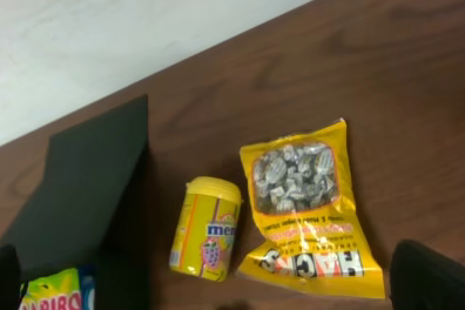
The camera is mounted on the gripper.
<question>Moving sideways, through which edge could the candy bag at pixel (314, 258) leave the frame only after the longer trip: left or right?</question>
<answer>Left</answer>
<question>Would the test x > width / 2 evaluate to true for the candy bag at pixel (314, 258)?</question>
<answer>Yes</answer>
